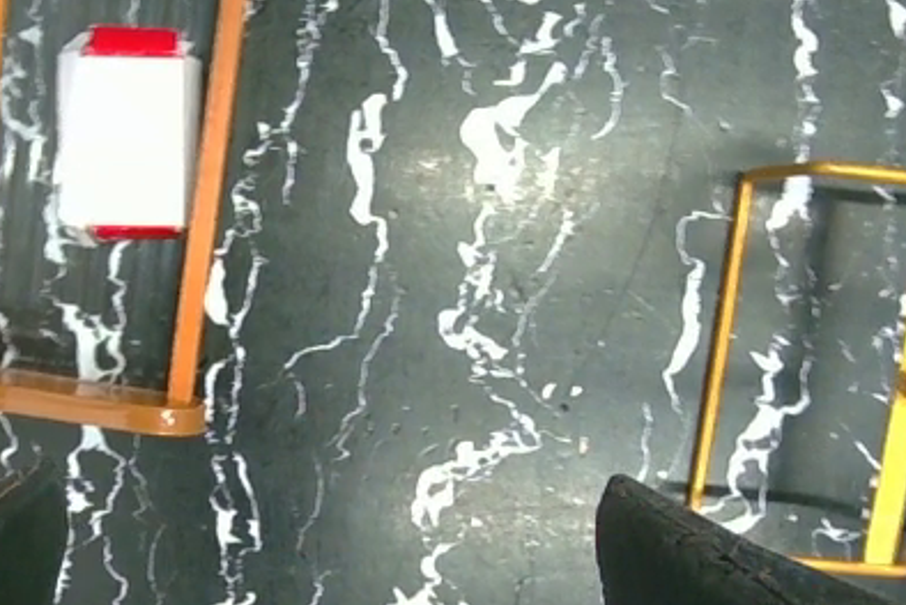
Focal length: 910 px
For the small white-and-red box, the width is 5.4 centimeters.
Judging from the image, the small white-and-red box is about 8.0 centimeters long.
